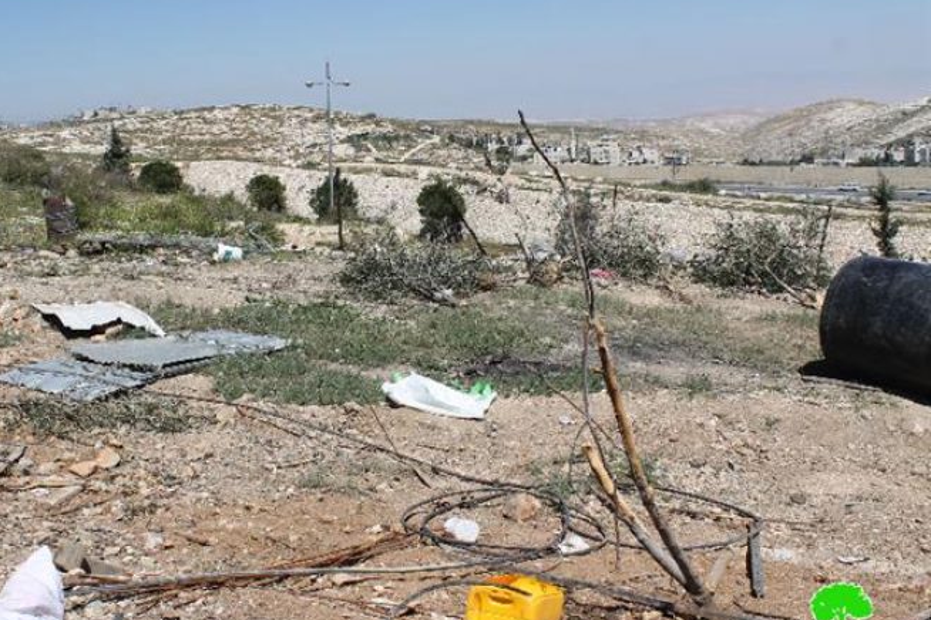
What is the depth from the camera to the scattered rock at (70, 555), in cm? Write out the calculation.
Edges: (54, 555), (87, 555)
True size across the line of sight ≈ 13.3 cm
Size in pixels = 87 - 54 = 33 px
Focal length ≈ 980 px
Distance = focal length * true size / size in pixels = 980 * 13.3 / 33 = 395.0 cm
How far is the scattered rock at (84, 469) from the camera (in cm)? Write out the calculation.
Edges: (67, 470), (97, 464)
True size across the line of sight ≈ 16.3 cm
Size in pixels = sqrt((97 - 67)^2 + (470 - 464)^2) = 31 px
Distance = focal length * true size / size in pixels = 980 * 16.3 / 31 = 515.3 cm
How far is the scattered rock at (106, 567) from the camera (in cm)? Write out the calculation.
Edges: (82, 564), (123, 570)
True size across the line of sight ≈ 16.9 cm
Size in pixels = sqrt((123 - 82)^2 + (570 - 564)^2) = 41 px
Distance = focal length * true size / size in pixels = 980 * 16.9 / 41 = 404.0 cm
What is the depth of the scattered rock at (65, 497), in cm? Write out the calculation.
Edges: (49, 505), (80, 484)
True size across the line of sight ≈ 18.8 cm
Size in pixels = sqrt((80 - 49)^2 + (505 - 484)^2) = 37 px
Distance = focal length * true size / size in pixels = 980 * 18.8 / 37 = 497.9 cm
